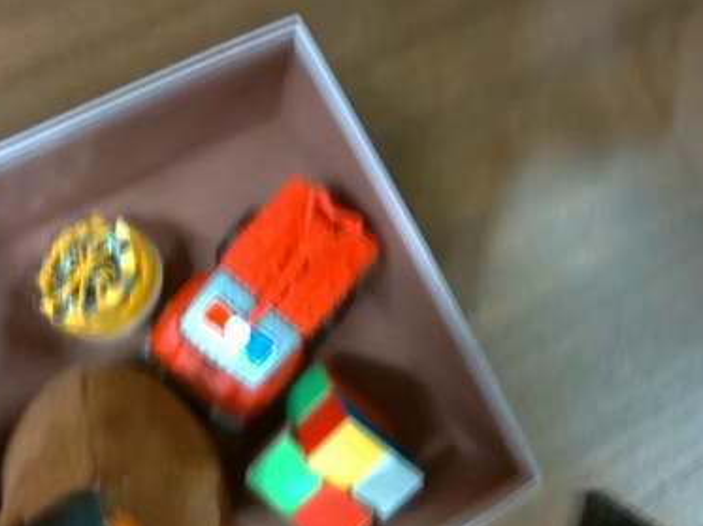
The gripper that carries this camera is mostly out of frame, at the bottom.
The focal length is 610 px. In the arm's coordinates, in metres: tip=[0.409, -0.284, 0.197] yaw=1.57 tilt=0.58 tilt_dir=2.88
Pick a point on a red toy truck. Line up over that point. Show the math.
Red toy truck: pixel (238, 323)
Where the gripper would land: (269, 414)
Offset right in the image ≈ -0.016 m
Offset up in the image ≈ 0.040 m
Image right, in the arm's axes = (cos(yaw), sin(yaw)) = (cos(1.57), sin(1.57)) = (0.001, 1.000)
Image up, in the arm's axes = (-sin(yaw), cos(yaw)) = (-1.000, 0.001)
Move = offset right × image right + offset up × image up = -0.016 × (0.001, 1.000) + 0.040 × (-1.000, 0.001) = (-0.040, -0.016) m
Target = tip + move = (0.409, -0.284) + (-0.040, -0.016) = (0.369, -0.300) m
Distance to move = √((-0.040)² + (-0.016)²) = 0.043 m
Lined up before the move (within 0.02 m)? 0.043 ≥ 0.02, so no
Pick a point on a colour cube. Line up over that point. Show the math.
Colour cube: pixel (334, 477)
Where the gripper would land: (269, 414)
Offset right in the image ≈ 0.023 m
Offset up in the image ≈ -0.020 m
Image right, in the arm's axes = (cos(yaw), sin(yaw)) = (cos(1.57), sin(1.57)) = (0.001, 1.000)
Image up, in the arm's axes = (-sin(yaw), cos(yaw)) = (-1.000, 0.001)
Move = offset right × image right + offset up × image up = 0.023 × (0.001, 1.000) + (-0.020) × (-1.000, 0.001) = (0.020, 0.023) m
Target = tip + move = (0.409, -0.284) + (0.020, 0.023) = (0.429, -0.261) m
Distance to move = √(0.020² + 0.023²) = 0.030 m
Lined up before the move (within 0.02 m)? 0.030 ≥ 0.02, so no
